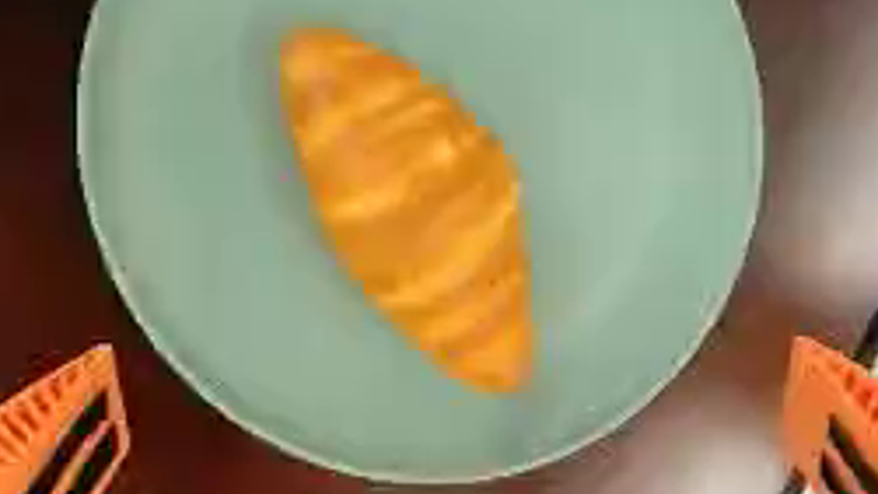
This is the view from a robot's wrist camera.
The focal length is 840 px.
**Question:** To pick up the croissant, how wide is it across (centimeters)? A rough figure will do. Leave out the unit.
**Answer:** 7

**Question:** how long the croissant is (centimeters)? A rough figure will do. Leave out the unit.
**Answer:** 12

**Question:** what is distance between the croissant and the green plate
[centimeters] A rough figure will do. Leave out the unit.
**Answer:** 11

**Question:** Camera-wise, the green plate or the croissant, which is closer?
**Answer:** croissant

